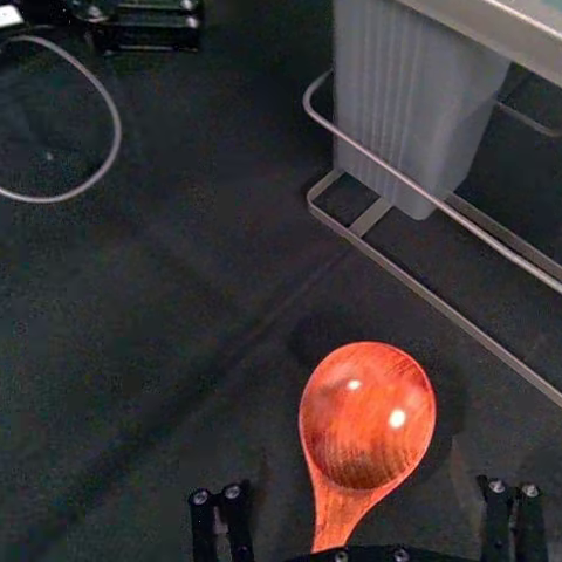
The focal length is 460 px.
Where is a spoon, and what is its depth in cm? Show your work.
Position in the image: (367, 418)
Edge pixels: (303, 450), (431, 437)
Size in pixels = √((431 - 303)² + (450 - 437)²) = 129 px
Physical size ≈ 5.8 cm
Distance from the camera = focal length × physical size / size in pixels = 460 × 5.8 / 129 = 20.7 cm
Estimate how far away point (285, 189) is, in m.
0.297
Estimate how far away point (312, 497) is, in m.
0.217
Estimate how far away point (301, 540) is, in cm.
20.9
